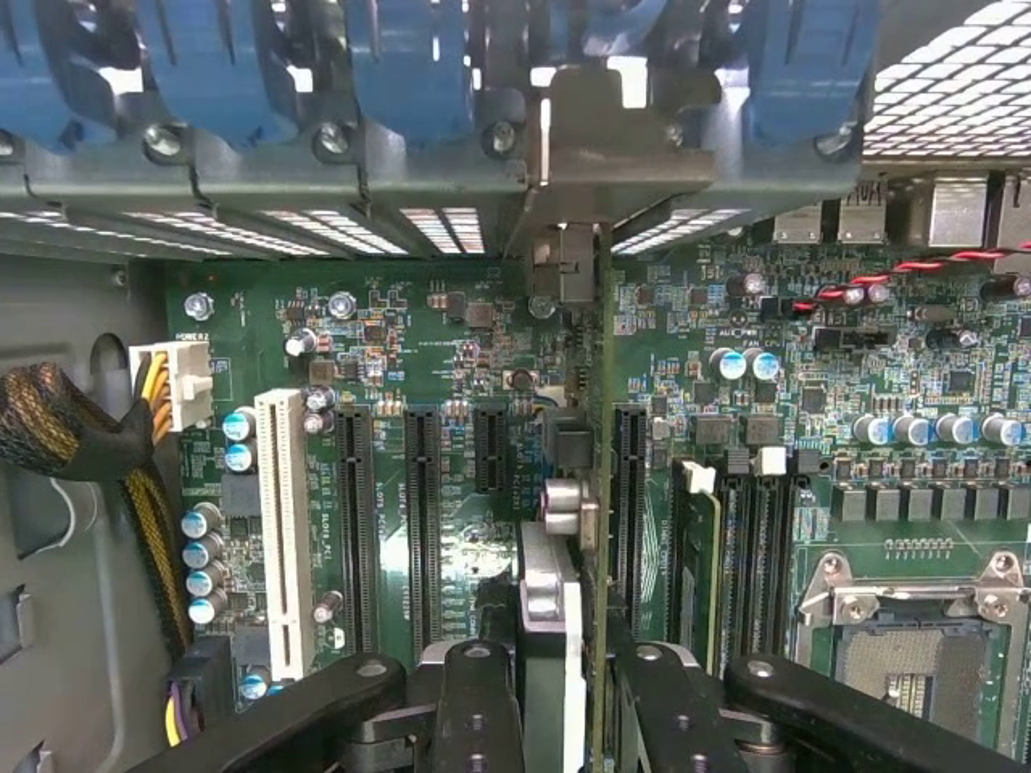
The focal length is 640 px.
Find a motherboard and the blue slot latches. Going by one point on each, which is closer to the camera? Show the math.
Motherboard: pixel (437, 345), depth ≈ 19.0 cm
Blue slot latches: pixel (405, 73), depth ≈ 6.4 cm
Compare the depths: 6.4 < 19.0
Closer to the camera: blue slot latches
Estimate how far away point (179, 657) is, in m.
0.20
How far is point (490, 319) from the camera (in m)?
0.19
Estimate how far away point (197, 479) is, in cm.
19.4
